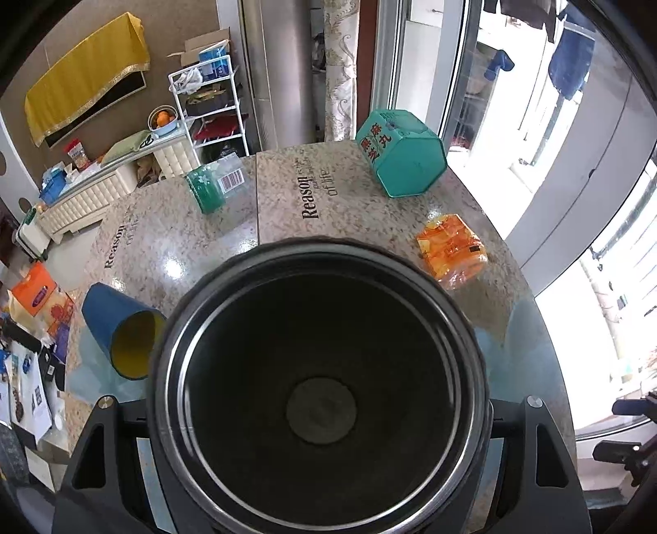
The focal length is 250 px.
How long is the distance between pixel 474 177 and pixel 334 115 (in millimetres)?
1191

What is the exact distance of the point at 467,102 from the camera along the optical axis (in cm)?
122.2

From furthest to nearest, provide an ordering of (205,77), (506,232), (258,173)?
1. (506,232)
2. (205,77)
3. (258,173)

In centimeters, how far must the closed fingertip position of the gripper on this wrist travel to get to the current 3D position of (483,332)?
20.0

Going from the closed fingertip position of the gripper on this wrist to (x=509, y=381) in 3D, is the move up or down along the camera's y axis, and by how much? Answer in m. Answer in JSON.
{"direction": "down", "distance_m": 0.081}

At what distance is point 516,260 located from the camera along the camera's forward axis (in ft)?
1.753

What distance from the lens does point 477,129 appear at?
1.260m

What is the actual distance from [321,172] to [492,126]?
1586 millimetres

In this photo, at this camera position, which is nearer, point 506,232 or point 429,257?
point 429,257

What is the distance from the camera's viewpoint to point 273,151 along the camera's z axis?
400mm

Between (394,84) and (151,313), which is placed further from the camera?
(394,84)

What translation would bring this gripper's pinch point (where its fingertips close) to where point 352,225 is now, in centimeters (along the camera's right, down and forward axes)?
(3.6, -9.3, 17.5)

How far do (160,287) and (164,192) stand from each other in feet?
0.668

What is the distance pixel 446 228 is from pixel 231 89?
1310 millimetres

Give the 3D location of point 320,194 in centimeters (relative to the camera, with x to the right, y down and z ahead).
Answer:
(-0.4, -10.8, 33.6)

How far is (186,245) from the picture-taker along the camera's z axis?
29.6cm

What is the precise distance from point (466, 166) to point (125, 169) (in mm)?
2467

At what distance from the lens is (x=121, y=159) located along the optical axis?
1.128 meters

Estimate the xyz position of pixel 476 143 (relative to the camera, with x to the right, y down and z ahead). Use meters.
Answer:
(1.059, -0.899, 1.348)

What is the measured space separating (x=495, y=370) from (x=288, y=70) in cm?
140.4

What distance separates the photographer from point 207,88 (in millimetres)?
990

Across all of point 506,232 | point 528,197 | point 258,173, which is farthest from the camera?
point 528,197

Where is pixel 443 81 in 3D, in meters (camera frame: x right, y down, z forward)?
(0.397, -0.635, 0.583)

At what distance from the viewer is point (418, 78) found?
3.342ft

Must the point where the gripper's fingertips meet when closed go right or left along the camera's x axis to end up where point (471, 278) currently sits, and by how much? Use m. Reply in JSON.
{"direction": "right", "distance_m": 0.174}

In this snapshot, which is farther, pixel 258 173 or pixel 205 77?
pixel 205 77

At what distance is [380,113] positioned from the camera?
0.289 m
